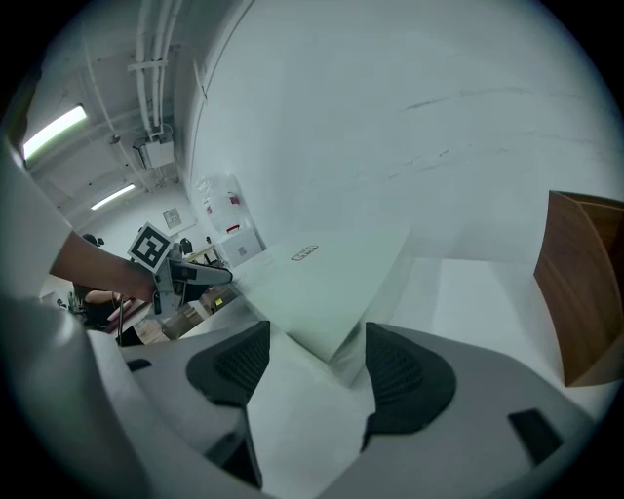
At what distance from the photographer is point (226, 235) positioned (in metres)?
1.034

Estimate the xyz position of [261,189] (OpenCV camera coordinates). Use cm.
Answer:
(-30.5, -36.6, 83.0)

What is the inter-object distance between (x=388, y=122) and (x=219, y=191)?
112.7 centimetres

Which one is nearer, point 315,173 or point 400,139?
point 400,139

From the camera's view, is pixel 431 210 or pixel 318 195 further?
pixel 318 195

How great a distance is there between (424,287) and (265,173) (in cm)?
83.9

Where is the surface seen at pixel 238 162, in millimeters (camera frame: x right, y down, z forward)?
(-510, -607, 868)

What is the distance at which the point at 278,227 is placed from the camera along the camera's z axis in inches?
35.50

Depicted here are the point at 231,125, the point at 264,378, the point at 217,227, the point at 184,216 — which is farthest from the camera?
the point at 184,216

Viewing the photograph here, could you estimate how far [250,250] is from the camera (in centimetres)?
111.6

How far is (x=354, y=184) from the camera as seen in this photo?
1.491 feet

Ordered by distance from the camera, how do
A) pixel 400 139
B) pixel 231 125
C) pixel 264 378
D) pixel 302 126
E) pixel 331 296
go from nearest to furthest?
1. pixel 331 296
2. pixel 264 378
3. pixel 400 139
4. pixel 302 126
5. pixel 231 125

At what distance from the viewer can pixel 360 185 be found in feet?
1.454

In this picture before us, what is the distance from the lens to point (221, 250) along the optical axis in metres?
1.009

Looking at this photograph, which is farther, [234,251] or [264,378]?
[234,251]

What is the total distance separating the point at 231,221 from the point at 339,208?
89.6 cm

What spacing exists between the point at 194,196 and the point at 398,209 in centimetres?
396.8

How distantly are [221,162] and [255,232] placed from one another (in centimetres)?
70.0

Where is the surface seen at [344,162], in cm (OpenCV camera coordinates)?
(10.7, -28.8, 43.6)

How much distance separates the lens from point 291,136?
1.686 feet

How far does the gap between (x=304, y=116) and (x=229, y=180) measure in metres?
0.835

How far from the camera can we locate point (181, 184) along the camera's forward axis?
12.527 feet

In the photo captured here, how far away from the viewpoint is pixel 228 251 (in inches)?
39.21
